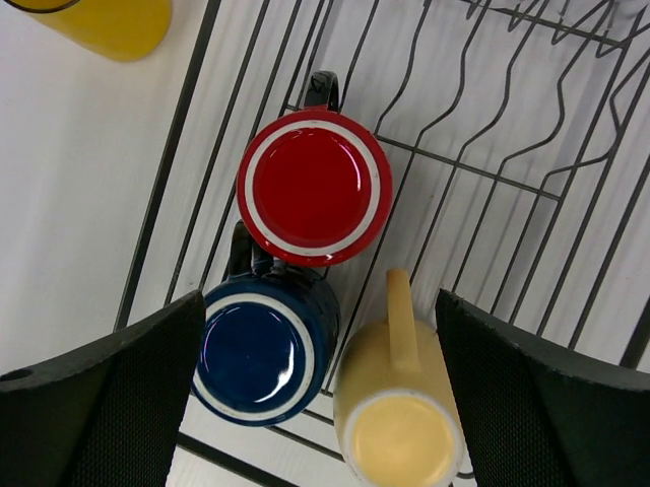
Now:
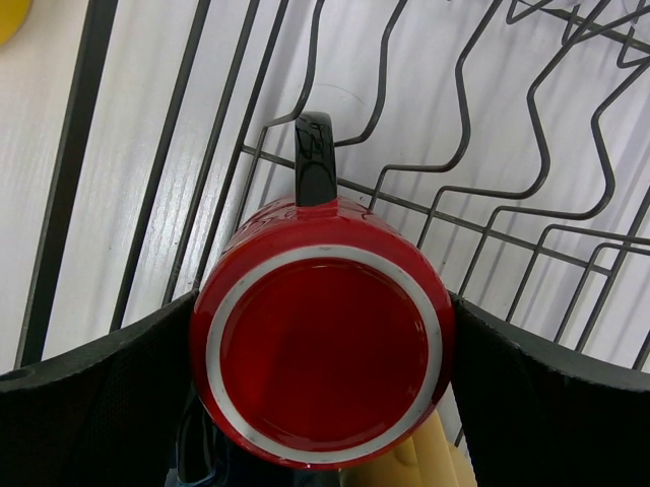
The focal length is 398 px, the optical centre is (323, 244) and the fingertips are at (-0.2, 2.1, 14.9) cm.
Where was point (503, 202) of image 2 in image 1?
[470, 141]
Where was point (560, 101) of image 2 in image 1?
[522, 75]
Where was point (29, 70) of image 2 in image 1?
[161, 68]
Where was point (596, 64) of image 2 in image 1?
[548, 49]
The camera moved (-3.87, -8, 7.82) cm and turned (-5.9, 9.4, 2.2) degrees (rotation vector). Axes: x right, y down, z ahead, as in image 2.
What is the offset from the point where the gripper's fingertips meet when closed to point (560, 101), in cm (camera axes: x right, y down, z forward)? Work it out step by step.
Match in image 1: (522, 75)
Lens distortion: small
Corrected for the turn = (522, 75) rotated by (5.9, -9.4, -2.2) degrees = (446, 31)
Parallax in x = 446 − 560 = -114 px
Pixels from centre = 446 − 323 = 123 px
Depth = (focal length × move right − pixels from centre × move ahead) / parallax = (398 × (-3.87) − 123 × 7.82) / (-114) = (-1540.26 − 961.86) / (-114) = -2502.12 / (-114) = 21.9 cm
Right of the camera ≈ 13.2 cm
Down from the camera ≈ -8.0 cm
From the fingertips = (right, down, depth) − fingertips = (13.2, -8.0, 21.9) − (-0.2, 2.1, 14.9) = (13.4, -10.1, 7.0) cm
If I closed now, would that point be between the fingertips? no
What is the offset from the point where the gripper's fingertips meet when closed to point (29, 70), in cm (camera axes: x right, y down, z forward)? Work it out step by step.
Match in image 1: (161, 68)
Lens distortion: small
Corrected for the turn = (161, 68) rotated by (5.9, -9.4, -2.2) degrees = (58, 6)
Parallax in y = 6 − 70 = -64 px
Pixels from centre = 6 − 244 = -238 px
Depth = (focal length × move down − pixels from centre × move ahead) / parallax = (398 × (-8) − (-238) × 7.82) / (-64) = (-3184 − (-1861.16)) / (-64) = -1322.84 / (-64) = 20.7 cm
Right of the camera ≈ -15.5 cm
Down from the camera ≈ -9.1 cm
From the fingertips = (right, down, depth) − fingertips = (-15.5, -9.1, 20.7) − (-0.2, 2.1, 14.9) = (-15.3, -11.2, 5.8) cm
If I closed now, would that point be between the fingertips? no
